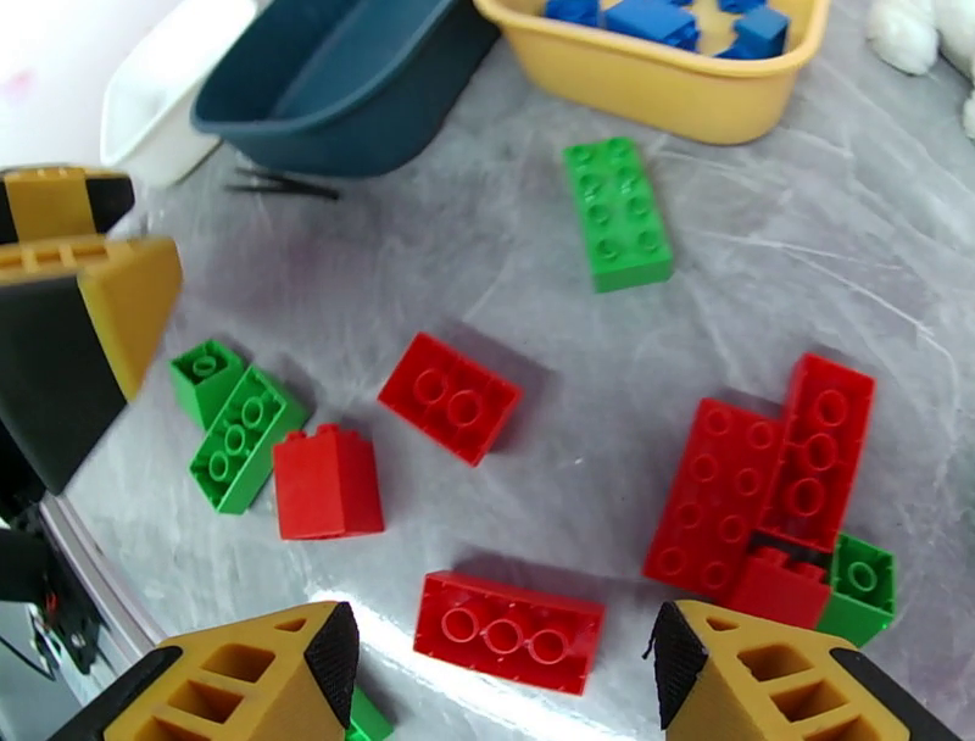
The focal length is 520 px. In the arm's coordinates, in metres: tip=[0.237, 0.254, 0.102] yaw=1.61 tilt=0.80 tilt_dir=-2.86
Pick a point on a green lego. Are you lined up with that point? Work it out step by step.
Green lego: at (628, 245)
Where the gripper would land, going straight down: (571, 579)
Gap right in the picture ≈ 0.030 m
Gap up in the picture ≈ 0.121 m
Picture right, in the arm's axes = (cos(yaw), sin(yaw)) = (cos(1.61), sin(1.61)) = (-0.039, 0.999)
Picture up, in the arm's axes = (-sin(yaw), cos(yaw)) = (-0.999, -0.039)
Move = gap right × picture right + gap up × picture up = 0.030 × (-0.039, 0.999) + 0.121 × (-0.999, -0.039) = (-0.122, 0.025) m
New position = tip + move = (0.237, 0.254) + (-0.122, 0.025) = (0.115, 0.279) m
Length of the move = √((-0.122)² + 0.025²) = 0.125 m
Lined up (within 0.02 m)? 0.125 ≥ 0.02, so no
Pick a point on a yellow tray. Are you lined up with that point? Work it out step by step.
Yellow tray: at (698, 96)
Where the gripper would land, going straight down: (571, 579)
Gap right in the picture ≈ 0.069 m
Gap up in the picture ≈ 0.175 m
Picture right, in the arm's axes = (cos(yaw), sin(yaw)) = (cos(1.61), sin(1.61)) = (-0.039, 0.999)
Picture up, in the arm's axes = (-sin(yaw), cos(yaw)) = (-0.999, -0.039)
Move = gap right × picture right + gap up × picture up = 0.069 × (-0.039, 0.999) + 0.175 × (-0.999, -0.039) = (-0.178, 0.062) m
New position = tip + move = (0.237, 0.254) + (-0.178, 0.062) = (0.059, 0.316) m
Length of the move = √((-0.178)² + 0.062²) = 0.188 m
Lined up (within 0.02 m)? 0.188 ≥ 0.02, so no
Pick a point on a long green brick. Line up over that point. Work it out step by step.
Long green brick: at (858, 611)
Where the gripper would land, going straight down: (571, 579)
Gap right in the picture ≈ 0.102 m
Gap up in the picture ≈ -0.020 m
Picture right, in the arm's axes = (cos(yaw), sin(yaw)) = (cos(1.61), sin(1.61)) = (-0.039, 0.999)
Picture up, in the arm's axes = (-sin(yaw), cos(yaw)) = (-0.999, -0.039)
Move = gap right × picture right + gap up × picture up = 0.102 × (-0.039, 0.999) + (-0.020) × (-0.999, -0.039) = (0.016, 0.103) m
New position = tip + move = (0.237, 0.254) + (0.016, 0.103) = (0.253, 0.357) m
Length of the move = √(0.016² + 0.103²) = 0.104 m
Already lined up (within 0.02 m)? 0.104 ≥ 0.02, so no
